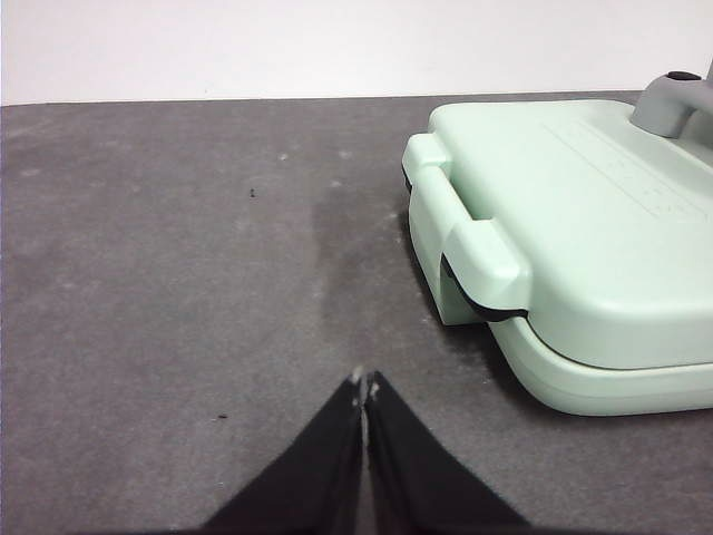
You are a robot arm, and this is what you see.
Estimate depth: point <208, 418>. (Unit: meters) 0.251
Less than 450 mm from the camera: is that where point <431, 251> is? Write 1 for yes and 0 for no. 1
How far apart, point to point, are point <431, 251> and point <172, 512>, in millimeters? 184
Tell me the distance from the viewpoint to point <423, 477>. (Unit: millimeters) 76
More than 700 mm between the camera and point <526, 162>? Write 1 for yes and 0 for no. 0
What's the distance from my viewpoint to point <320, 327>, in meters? 0.307
